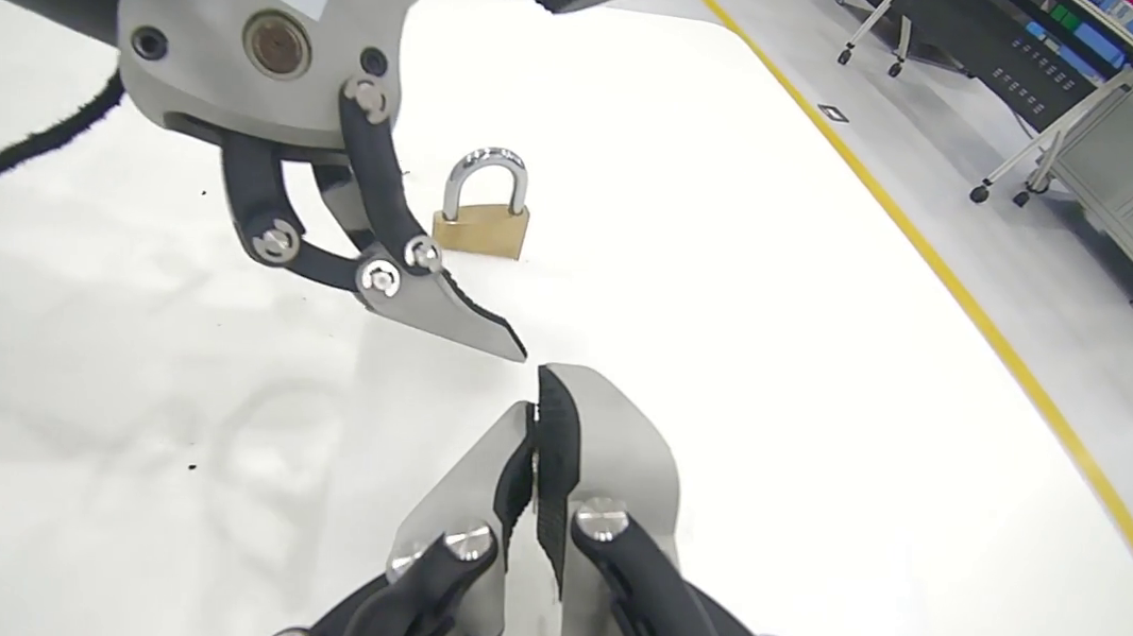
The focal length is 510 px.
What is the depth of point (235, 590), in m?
0.158
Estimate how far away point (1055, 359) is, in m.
1.546
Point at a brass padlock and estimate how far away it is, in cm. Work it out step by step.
Position in the image: (491, 227)
Opposite edges: (475, 253), (492, 148)
Span in the image = sqrt((492 - 475)^2 + (253 - 148)^2) = 106 px
Physical span: about 4.9 cm
Depth = focal length * physical span / span in the image = 510 * 4.9 / 106 = 23.6 cm
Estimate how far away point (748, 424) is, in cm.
23.1
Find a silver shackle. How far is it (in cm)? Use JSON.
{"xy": [487, 157], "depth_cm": 21.0}
